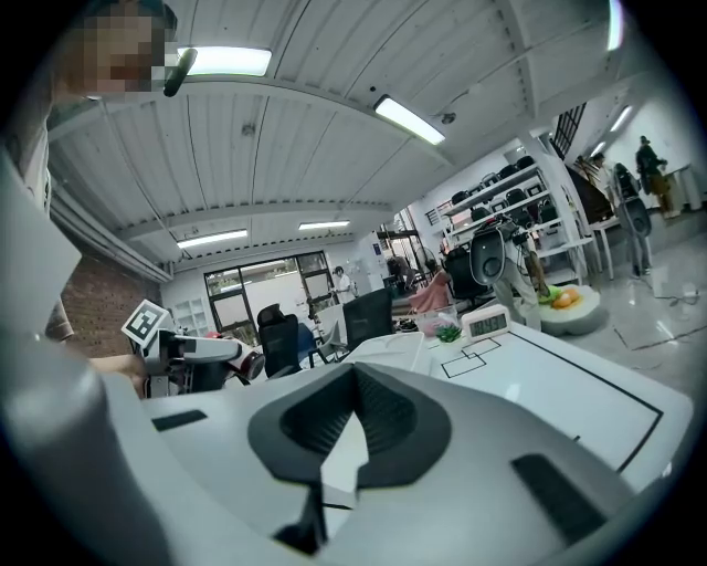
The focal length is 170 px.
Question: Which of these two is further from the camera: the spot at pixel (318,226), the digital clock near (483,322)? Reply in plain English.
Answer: It would be the spot at pixel (318,226).

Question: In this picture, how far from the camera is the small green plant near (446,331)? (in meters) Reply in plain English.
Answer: About 0.41 metres from the camera.

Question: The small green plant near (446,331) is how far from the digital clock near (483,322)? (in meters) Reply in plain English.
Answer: I'd say 0.11 metres.

